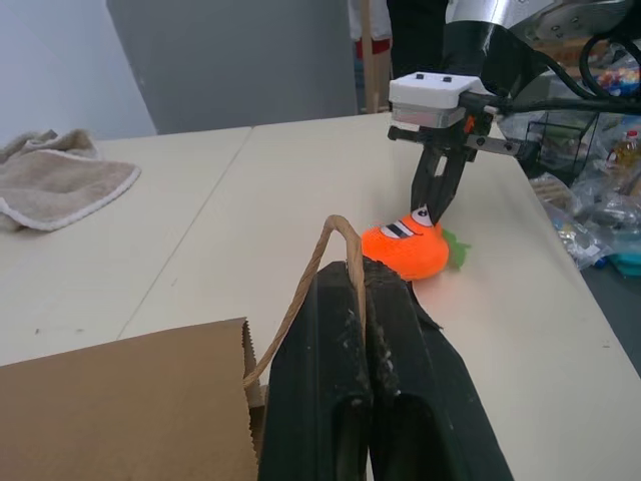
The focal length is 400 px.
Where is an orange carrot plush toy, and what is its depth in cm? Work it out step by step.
Position in the image: (413, 246)
Edges: (398, 220), (422, 277)
Size in pixels = sqrt((422 - 398)^2 + (277 - 220)^2) = 62 px
Real size ≈ 5.0 cm
Depth = focal length * real size / size in pixels = 400 * 5.0 / 62 = 32.3 cm
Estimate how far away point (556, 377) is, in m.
0.251
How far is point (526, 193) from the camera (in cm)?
40.8
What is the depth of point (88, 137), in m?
0.668
